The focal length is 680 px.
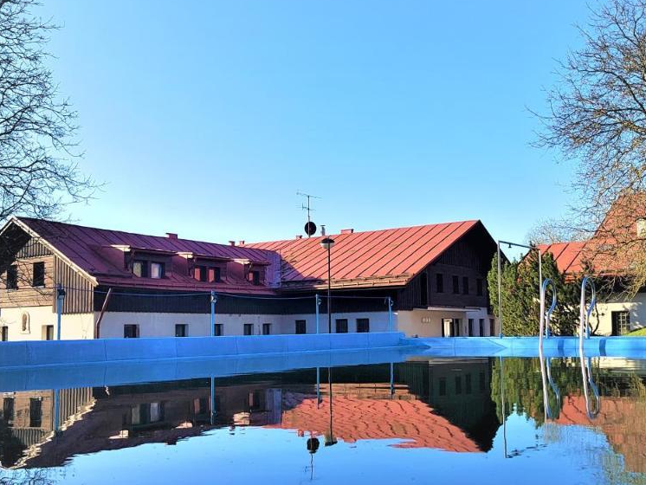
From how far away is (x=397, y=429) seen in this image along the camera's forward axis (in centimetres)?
699

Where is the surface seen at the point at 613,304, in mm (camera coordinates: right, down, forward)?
(15285, 3280, 35060)

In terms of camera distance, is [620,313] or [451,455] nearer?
[451,455]

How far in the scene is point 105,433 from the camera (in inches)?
268

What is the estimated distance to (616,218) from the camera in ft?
77.9

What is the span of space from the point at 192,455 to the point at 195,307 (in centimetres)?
3125

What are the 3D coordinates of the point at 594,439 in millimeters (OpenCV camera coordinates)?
(2435, 1769, 5915)

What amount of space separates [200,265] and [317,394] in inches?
1139

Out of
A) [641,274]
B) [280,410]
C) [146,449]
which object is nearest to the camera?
[146,449]

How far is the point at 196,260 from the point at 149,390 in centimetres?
2744

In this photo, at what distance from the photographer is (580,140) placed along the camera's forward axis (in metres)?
23.7

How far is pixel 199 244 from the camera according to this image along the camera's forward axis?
138ft

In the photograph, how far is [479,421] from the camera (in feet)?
24.1

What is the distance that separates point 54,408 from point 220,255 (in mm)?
32531

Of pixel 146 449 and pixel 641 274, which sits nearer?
pixel 146 449

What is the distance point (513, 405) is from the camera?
28.5 ft

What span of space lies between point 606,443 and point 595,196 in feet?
63.8

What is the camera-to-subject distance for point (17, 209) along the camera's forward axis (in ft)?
49.8

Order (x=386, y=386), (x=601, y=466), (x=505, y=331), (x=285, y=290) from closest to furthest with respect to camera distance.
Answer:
(x=601, y=466) → (x=386, y=386) → (x=505, y=331) → (x=285, y=290)

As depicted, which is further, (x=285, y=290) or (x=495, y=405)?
(x=285, y=290)

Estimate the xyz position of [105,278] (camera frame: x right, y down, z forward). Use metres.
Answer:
(-10.47, 1.77, 32.68)

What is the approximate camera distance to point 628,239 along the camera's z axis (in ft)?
77.3

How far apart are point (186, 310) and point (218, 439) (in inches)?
1183
